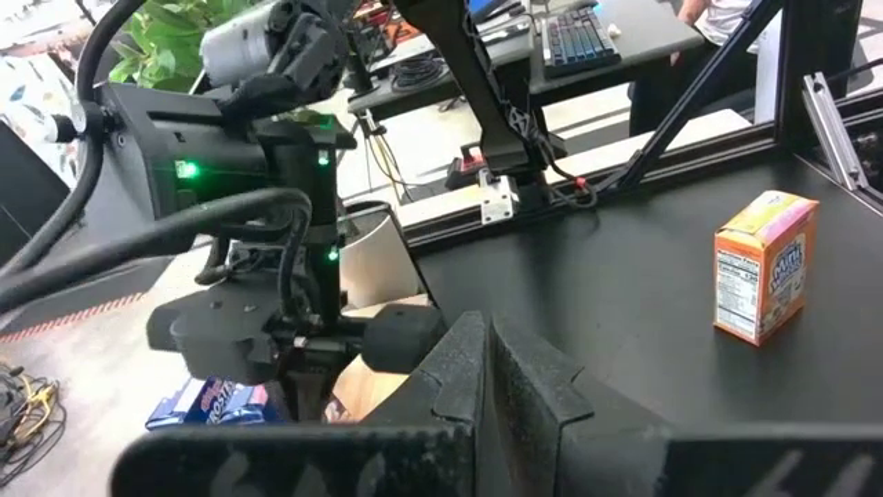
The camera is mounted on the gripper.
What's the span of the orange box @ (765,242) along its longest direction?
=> 13.8 cm
